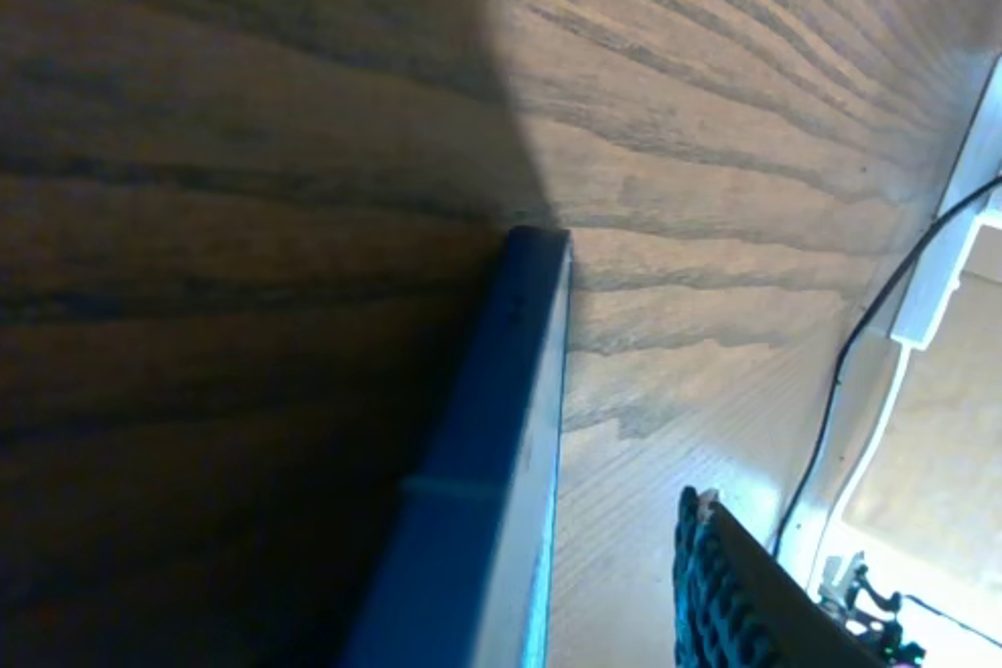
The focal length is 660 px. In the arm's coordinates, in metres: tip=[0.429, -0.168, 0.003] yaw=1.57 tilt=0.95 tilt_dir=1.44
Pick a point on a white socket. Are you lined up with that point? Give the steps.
White socket: at (982, 169)
Spot straight below the gripper: (497, 490)
Offset right in the picture ~ 0.437 m
Offset up in the picture ~ -0.072 m, ignoring height (the point only appears above the landing spot because of the viewpoint)
Picture right, in the arm's axes = (cos(yaw), sin(yaw)) = (cos(1.57), sin(1.57)) = (0.001, 1.000)
Picture up, in the arm's axes = (-sin(yaw), cos(yaw)) = (-1.000, 0.001)
Move = offset right * picture right + offset up * picture up = 0.437 * (0.001, 1.000) + (-0.072) * (-1.000, 0.001) = (0.072, 0.437) m
Goal = tip + move = (0.429, -0.168) + (0.072, 0.437) = (0.501, 0.269) m
Distance to move = sqrt(0.072**2 + 0.437**2) = 0.443 m
Lined up (within 0.02 m)? 0.443 >= 0.02, so no
